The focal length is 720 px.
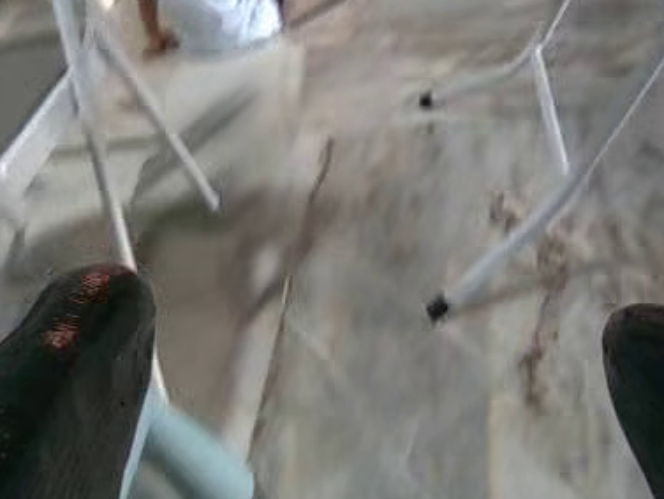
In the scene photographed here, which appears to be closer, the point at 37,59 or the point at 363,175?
the point at 37,59

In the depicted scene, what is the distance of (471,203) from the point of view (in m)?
1.127

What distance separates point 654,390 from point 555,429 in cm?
81.5

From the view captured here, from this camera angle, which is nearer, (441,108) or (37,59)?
(37,59)

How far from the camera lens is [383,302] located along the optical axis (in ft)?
3.358

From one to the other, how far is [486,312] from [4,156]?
2.038 feet

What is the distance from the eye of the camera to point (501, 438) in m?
0.848

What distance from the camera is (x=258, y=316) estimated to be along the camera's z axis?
3.458ft

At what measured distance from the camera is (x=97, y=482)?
0.080 meters

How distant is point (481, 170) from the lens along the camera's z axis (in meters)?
1.175

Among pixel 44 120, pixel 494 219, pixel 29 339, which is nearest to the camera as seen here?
pixel 29 339

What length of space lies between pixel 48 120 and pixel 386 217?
0.534 meters

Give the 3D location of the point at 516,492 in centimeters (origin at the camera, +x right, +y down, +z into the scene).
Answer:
(21.0, 27.5, 80.0)

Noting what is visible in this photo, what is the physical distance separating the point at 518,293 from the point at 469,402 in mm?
185

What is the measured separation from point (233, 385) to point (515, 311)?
396mm

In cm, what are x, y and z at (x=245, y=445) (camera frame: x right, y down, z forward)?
(-11.0, 25.1, 91.6)

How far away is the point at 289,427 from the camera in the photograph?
917mm

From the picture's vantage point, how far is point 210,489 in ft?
2.578

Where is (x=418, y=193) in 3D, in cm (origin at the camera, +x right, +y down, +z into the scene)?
(14.1, -9.1, 116.9)

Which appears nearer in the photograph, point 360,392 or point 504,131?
point 360,392

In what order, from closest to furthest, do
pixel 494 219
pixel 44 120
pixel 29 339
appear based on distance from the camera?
1. pixel 29 339
2. pixel 44 120
3. pixel 494 219

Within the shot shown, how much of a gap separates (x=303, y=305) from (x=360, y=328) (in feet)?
0.329

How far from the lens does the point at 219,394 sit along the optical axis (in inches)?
38.42
